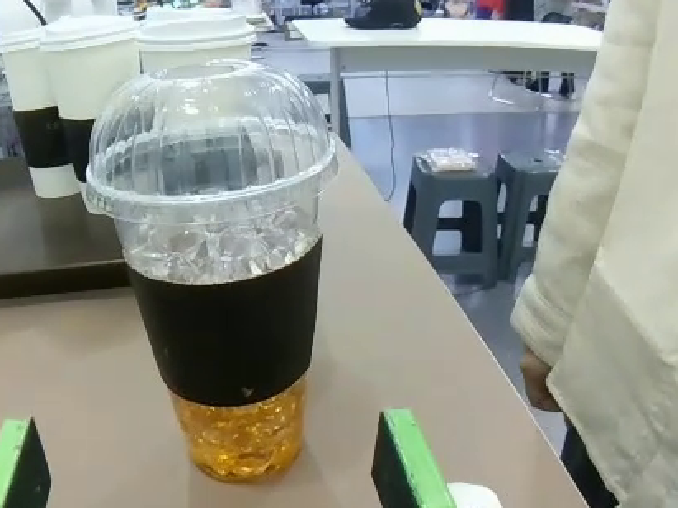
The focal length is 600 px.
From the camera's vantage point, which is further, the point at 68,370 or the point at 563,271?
the point at 563,271

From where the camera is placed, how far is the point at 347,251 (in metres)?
0.459

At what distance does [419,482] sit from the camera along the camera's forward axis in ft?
0.335

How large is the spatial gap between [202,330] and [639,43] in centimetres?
34.2

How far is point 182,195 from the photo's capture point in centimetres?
17.6

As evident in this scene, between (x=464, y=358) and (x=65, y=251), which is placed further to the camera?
(x=65, y=251)

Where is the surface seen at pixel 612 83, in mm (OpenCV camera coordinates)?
(200, -120, 388)

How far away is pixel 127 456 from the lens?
0.268m

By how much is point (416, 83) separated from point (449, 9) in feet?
5.415

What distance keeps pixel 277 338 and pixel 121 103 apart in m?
0.103

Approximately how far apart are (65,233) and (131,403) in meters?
0.240

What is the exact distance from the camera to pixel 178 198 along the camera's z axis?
17.4 cm

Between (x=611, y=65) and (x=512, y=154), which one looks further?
(x=512, y=154)

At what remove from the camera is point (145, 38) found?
1.528 ft

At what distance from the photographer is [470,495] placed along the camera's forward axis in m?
0.101

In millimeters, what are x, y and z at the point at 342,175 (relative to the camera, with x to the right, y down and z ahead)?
(4, -80, 606)

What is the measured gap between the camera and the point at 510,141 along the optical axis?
3.622 metres

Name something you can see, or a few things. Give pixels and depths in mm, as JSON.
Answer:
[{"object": "cup", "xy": [215, 294], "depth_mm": 197}]
